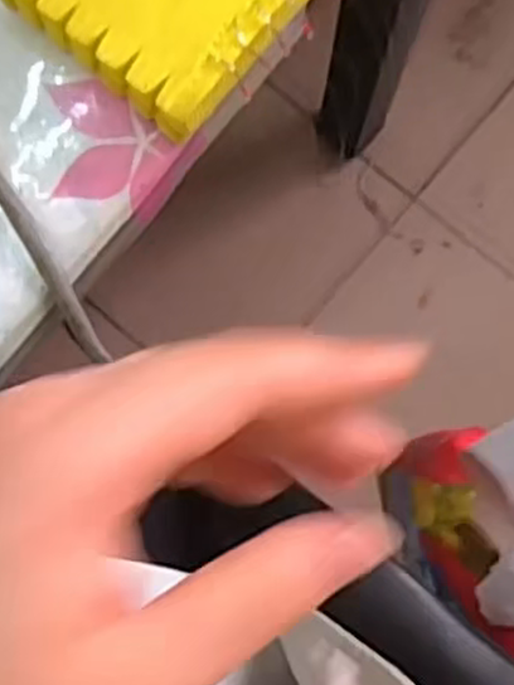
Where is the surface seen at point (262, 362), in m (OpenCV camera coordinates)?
(0.001, 0.004, 0.189)

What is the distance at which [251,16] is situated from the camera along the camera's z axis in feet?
0.852

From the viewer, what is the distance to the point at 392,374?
0.653 feet

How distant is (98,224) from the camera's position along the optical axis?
28.0 cm

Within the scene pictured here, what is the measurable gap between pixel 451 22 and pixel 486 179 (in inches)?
6.78

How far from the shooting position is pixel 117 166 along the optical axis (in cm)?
28.6

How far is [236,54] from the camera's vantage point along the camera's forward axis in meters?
0.259

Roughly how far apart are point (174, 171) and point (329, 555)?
150 millimetres

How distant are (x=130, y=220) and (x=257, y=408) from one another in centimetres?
11.4

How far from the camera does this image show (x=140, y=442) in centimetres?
17.4

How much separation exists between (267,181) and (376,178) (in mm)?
117

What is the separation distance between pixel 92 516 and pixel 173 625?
1.04 inches

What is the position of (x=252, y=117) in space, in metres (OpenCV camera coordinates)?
(-0.007, -0.222, 0.923)

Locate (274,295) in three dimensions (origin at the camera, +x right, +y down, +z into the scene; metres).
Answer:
(0.016, -0.049, 0.978)

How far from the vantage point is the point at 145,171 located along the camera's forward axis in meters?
0.282

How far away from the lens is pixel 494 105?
0.985 meters

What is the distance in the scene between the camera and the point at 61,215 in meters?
0.277
